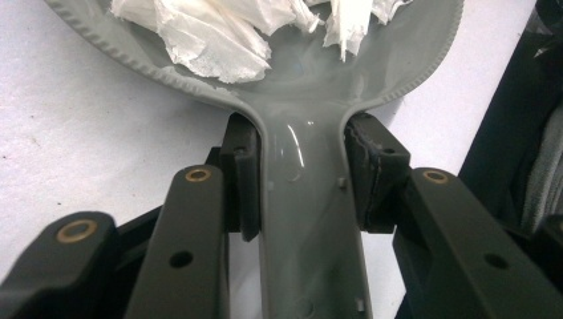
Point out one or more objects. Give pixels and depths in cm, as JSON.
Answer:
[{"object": "dustpan", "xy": [308, 219], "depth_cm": 8.8}]

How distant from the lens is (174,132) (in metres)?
0.111

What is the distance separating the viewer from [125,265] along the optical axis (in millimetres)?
63

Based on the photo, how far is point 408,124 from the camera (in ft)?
0.478

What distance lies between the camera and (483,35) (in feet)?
0.570

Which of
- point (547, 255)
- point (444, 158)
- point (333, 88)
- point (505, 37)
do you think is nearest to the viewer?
point (547, 255)

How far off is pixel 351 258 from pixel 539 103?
31.2 centimetres

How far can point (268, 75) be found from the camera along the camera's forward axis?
0.390 ft

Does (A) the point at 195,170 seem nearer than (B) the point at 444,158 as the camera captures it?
Yes

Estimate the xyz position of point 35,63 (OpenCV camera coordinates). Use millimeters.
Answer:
(-86, -34, 100)

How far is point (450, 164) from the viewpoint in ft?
0.495

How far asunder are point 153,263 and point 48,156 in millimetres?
74

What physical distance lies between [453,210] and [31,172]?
126 mm

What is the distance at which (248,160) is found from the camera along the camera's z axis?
0.080 meters

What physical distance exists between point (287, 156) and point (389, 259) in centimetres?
7.5

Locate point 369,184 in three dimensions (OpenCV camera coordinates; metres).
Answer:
(0.025, 0.007, 0.083)

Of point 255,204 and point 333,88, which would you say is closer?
point 255,204

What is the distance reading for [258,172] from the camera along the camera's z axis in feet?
0.282
